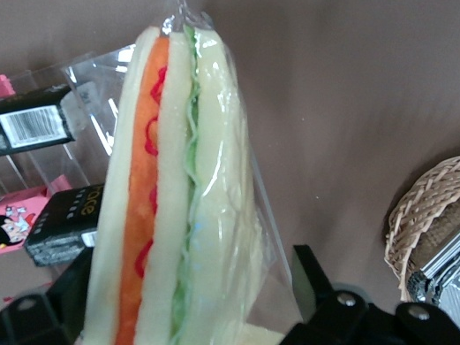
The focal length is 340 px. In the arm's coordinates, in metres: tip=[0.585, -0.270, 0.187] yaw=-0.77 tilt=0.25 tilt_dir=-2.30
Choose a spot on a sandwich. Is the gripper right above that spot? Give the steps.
Sandwich: at (177, 269)
Going straight down, the gripper lands at: (200, 250)
Gap right in the picture: about -0.005 m
Gap up in the picture: about 0.017 m (measured parallel to the ground, though from here the point appears below the landing spot)
Picture right, in the arm's axes = (cos(yaw), sin(yaw)) = (cos(-0.77), sin(-0.77)) = (0.718, -0.696)
Picture up, in the arm's axes = (-sin(yaw), cos(yaw)) = (0.696, 0.718)
Move = gap right * picture right + gap up * picture up = -0.005 * (0.718, -0.696) + 0.017 * (0.696, 0.718) = (0.008, 0.016) m
Target = tip + move = (0.585, -0.270) + (0.008, 0.016) = (0.593, -0.254) m
Distance to move = sqrt(0.008^2 + 0.016^2) = 0.018 m
Lined up (within 0.02 m)? 0.018 < 0.02, so yes
